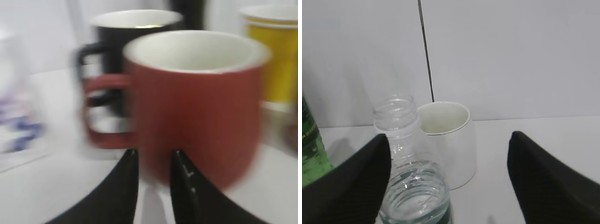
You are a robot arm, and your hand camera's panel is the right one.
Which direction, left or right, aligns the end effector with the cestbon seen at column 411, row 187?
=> Going by the photo, left.
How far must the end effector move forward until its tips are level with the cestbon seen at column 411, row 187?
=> 2.6 cm or so.
